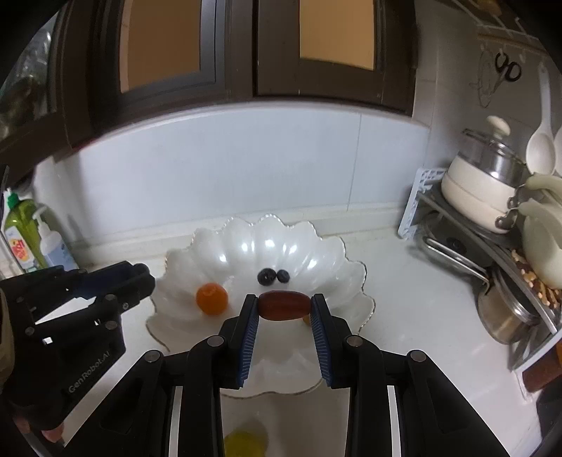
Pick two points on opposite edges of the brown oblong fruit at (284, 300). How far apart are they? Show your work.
Real span ≈ 1.7 cm
Edges: (284, 290), (284, 320)
Span in the image = 320 - 290 = 30 px
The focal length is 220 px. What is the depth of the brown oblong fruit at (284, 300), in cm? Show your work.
Depth = focal length · real span / span in the image = 220 · 1.7 / 30 = 12.5 cm
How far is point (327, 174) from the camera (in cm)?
36.6
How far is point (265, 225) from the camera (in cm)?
35.5
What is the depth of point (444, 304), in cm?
28.7
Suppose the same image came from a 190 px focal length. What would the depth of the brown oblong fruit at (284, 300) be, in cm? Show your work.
Depth = focal length · real span / span in the image = 190 · 1.7 / 30 = 10.8 cm
